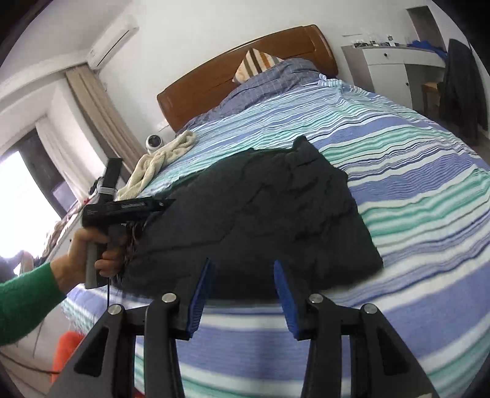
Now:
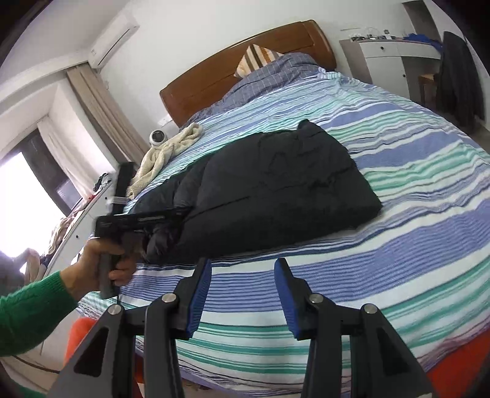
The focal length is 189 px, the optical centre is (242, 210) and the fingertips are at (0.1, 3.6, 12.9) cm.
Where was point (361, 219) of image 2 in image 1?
[357, 273]
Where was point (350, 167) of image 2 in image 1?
[348, 211]
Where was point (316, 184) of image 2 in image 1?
[305, 235]
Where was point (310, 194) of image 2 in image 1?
[297, 244]
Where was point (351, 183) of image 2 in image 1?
[348, 233]
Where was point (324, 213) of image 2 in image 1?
[312, 271]
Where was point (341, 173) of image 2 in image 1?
[336, 219]
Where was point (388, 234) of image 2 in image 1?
[386, 302]
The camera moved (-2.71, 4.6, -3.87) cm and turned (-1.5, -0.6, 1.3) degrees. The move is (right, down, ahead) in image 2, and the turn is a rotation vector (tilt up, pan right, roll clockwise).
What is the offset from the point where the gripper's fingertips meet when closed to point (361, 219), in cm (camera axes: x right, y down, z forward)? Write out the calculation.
Same point in image 1: (357, 273)
Lens distortion: too large to triangulate
Depth by eye ≈ 17.4 cm
Right of the camera ≈ 12.8 cm
Down from the camera ≈ 0.9 cm
Offset = (right, down, depth) − fingertips = (12.8, 0.9, 17.4) − (0.1, 3.6, 12.9) = (12.7, -2.7, 4.5) cm
Would closing now pinch that exact spot? no
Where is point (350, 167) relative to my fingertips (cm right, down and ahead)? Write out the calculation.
Same point in image 1: (348, 211)
Lens distortion: too large to triangulate
Depth by eye ≈ 20.8 cm
Right of the camera ≈ 13.8 cm
Down from the camera ≈ -5.6 cm
Offset = (right, down, depth) − fingertips = (13.8, -5.6, 20.8) − (0.1, 3.6, 12.9) = (13.7, -9.2, 7.9) cm
Would closing now pinch that exact spot? no
